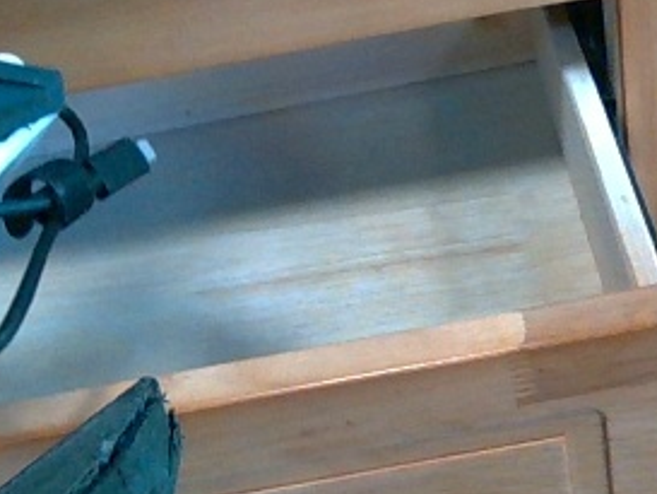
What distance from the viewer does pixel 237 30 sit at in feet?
1.203

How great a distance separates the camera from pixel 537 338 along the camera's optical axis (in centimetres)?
25.3

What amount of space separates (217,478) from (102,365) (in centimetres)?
17.6

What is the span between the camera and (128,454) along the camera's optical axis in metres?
0.091

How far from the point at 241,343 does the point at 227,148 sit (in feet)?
0.483

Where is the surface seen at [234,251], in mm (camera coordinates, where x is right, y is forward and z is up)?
(-44, 482, -2)

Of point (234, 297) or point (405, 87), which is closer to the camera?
point (234, 297)

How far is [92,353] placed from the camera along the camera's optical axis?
1.504 feet

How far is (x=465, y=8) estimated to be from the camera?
0.361 meters

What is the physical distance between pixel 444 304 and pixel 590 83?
0.115m

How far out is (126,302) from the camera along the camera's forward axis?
476 mm

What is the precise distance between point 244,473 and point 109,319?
0.202m

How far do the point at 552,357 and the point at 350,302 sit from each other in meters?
0.189

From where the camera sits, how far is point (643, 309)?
0.821 ft

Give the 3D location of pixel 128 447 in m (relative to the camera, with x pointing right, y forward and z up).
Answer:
(-0.018, 0.092, -0.018)

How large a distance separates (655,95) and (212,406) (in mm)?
234

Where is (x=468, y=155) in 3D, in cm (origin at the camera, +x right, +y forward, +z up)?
(7.2, 48.9, 4.7)

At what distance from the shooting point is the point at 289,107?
21.98 inches

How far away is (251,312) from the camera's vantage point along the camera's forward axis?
45.1 centimetres
